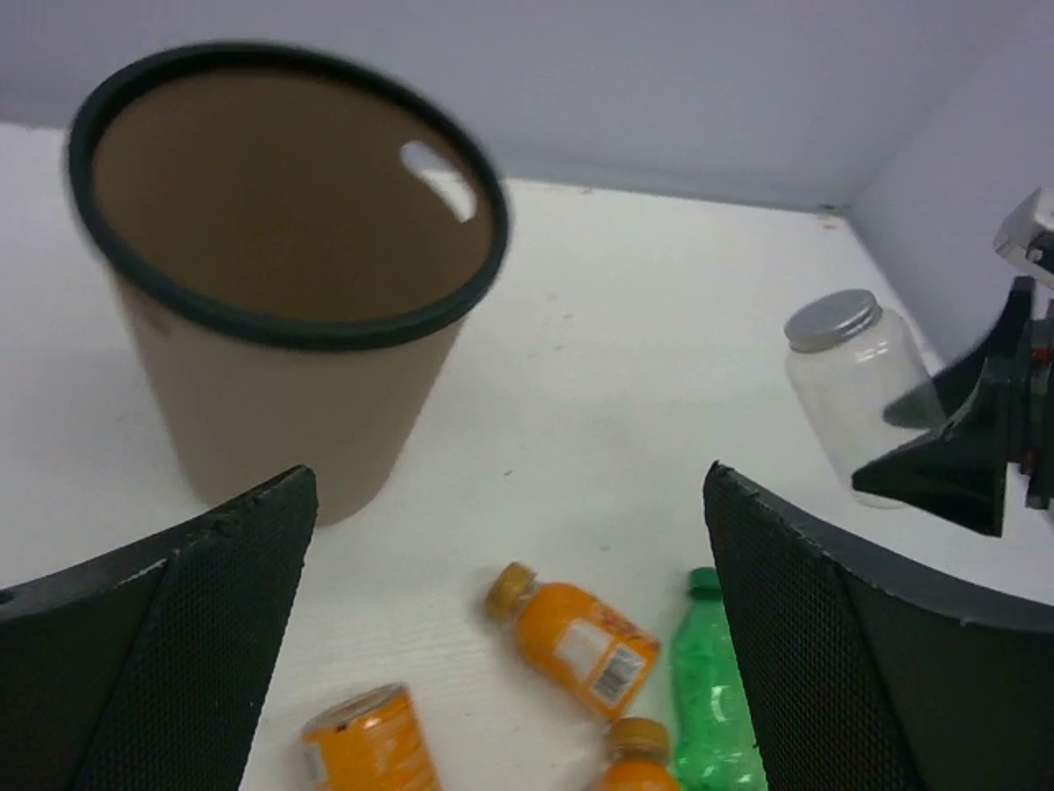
How far is it from the labelled orange bottle at (580,641) over to the green cap at (704,585), in centimetres?
Answer:
13.1
Would a ruler show the labelled orange bottle at (580,641) as wider than 10 cm? (Y/N)
Answer:
N
Measure the labelled orange bottle at (580,641) for me, longest side. In centimetres, please.
Answer:
11.5
